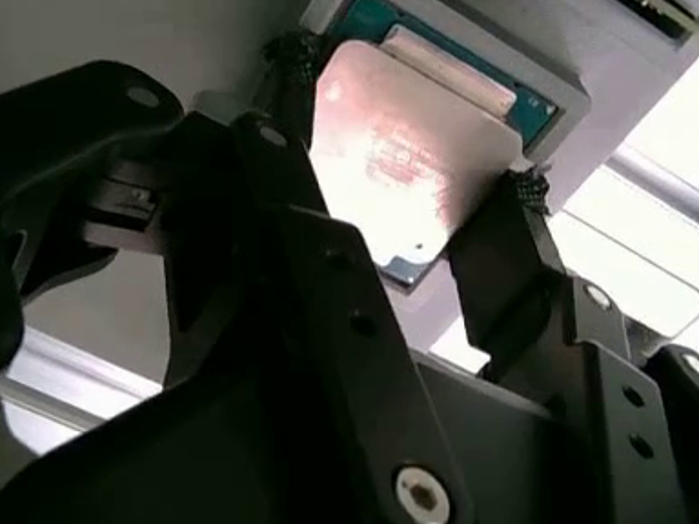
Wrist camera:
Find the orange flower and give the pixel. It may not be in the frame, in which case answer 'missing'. missing
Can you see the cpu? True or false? true
